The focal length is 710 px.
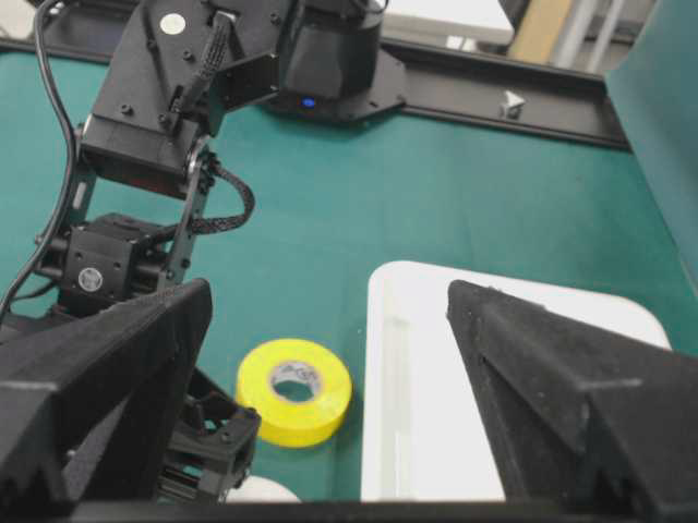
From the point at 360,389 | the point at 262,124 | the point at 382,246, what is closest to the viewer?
the point at 360,389

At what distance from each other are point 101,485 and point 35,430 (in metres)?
0.039

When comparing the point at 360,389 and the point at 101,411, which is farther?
the point at 360,389

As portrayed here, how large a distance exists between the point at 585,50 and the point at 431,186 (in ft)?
7.641

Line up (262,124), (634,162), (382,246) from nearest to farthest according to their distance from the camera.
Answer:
(382,246)
(262,124)
(634,162)

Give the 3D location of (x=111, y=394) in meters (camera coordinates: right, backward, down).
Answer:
(-0.034, -0.102, 0.018)

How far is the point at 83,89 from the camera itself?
68.5cm

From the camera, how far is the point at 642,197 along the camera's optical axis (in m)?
0.732

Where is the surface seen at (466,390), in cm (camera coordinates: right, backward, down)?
(8.4, -49.0, 8.3)

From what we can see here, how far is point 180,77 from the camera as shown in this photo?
29.8cm

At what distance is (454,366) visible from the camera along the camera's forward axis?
1.656 feet

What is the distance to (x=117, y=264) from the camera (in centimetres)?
28.5

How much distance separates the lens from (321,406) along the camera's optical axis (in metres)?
0.436

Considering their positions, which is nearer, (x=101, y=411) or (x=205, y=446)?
(x=101, y=411)

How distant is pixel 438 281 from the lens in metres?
0.519

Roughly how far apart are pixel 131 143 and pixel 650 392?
0.823 ft

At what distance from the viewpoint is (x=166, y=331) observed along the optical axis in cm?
12.3

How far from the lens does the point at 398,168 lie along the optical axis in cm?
68.4

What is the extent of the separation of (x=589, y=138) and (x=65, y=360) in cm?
77.6

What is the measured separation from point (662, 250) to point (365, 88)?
1.097 feet

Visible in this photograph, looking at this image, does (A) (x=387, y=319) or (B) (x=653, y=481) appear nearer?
(B) (x=653, y=481)

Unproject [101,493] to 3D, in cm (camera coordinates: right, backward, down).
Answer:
(-4.0, -11.6, 3.6)

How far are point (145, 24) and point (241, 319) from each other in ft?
0.801
